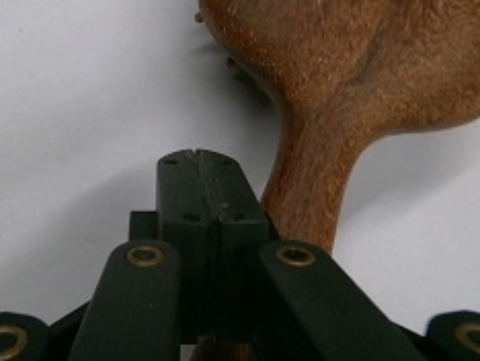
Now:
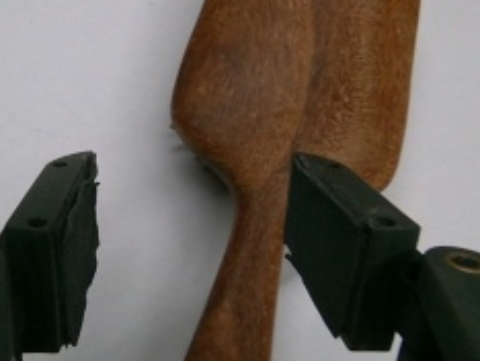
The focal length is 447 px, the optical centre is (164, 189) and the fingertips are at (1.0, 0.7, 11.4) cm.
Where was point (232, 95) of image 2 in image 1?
out of view
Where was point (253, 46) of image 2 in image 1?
out of view
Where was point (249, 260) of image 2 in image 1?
[299, 204]
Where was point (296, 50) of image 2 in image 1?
out of view
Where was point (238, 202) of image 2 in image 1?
[287, 123]
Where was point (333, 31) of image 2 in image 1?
out of view
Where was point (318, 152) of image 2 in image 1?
[407, 58]
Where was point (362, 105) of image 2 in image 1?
out of view
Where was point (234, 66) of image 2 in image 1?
out of view
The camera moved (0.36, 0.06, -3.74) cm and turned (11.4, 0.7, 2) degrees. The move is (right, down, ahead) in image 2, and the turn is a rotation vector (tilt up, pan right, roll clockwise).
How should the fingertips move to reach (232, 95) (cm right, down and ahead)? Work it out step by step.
Match in image 1: out of view, so can't triangulate
Depth ≈ 15.0 cm
Right of the camera = (x − centre x) × depth / focal length = (232 − 164) × 15.0 / 447 = 2.3 cm
Down from the camera = (y − centre y) × depth / focal length = (95 − 189) × 15.0 / 447 = -3.2 cm
Offset = (right, down, depth) − fingertips = (2.3, -3.2, 15.0) − (1.0, 0.7, 11.4) = (1.3, -3.9, 3.6) cm
Is that point where the fingertips would close? no
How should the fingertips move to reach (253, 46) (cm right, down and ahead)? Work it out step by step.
Match in image 1: out of view, so can't triangulate
Depth ≈ 15.6 cm
Right of the camera = (x − centre x) × depth / focal length = (253 − 164) × 15.6 / 447 = 3.1 cm
Down from the camera = (y − centre y) × depth / focal length = (46 − 189) × 15.6 / 447 = -5.0 cm
Offset = (right, down, depth) − fingertips = (3.1, -5.0, 15.6) − (1.0, 0.7, 11.4) = (2.1, -5.7, 4.2) cm
Is that point where the fingertips would close? no
